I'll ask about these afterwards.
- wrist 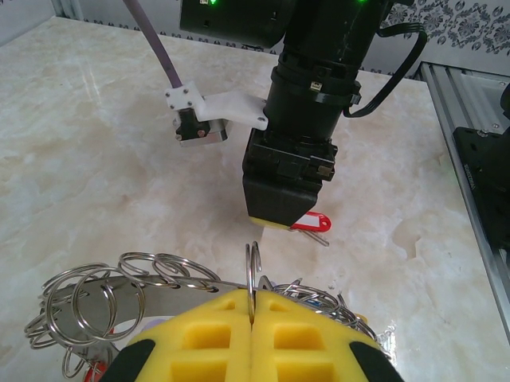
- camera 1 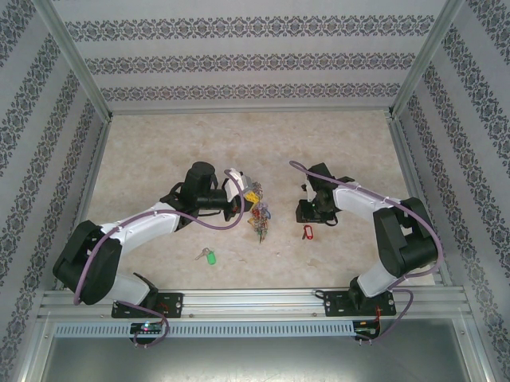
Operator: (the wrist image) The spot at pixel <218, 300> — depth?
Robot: 0.084 m
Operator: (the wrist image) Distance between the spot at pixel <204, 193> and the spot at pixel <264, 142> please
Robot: 0.135 m
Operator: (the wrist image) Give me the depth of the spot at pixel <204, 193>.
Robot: 0.333 m
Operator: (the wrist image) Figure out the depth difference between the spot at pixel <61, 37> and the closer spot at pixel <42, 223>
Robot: 0.257 m
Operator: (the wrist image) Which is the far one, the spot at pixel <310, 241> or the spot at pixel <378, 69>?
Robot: the spot at pixel <378, 69>
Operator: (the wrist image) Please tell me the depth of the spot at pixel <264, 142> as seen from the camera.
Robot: 0.217 m
